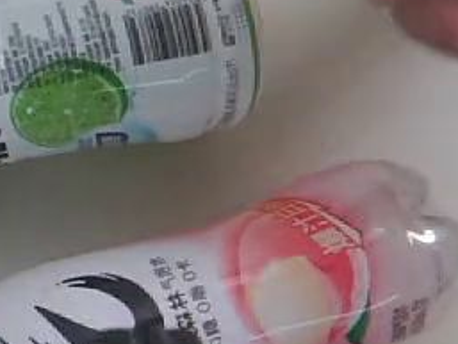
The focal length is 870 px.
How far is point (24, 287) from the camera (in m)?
0.270
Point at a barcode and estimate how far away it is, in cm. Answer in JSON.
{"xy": [171, 31], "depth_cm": 27.4}
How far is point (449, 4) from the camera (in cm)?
23.0
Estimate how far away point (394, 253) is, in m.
0.283
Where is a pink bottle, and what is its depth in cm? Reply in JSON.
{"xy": [334, 270], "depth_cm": 28.0}
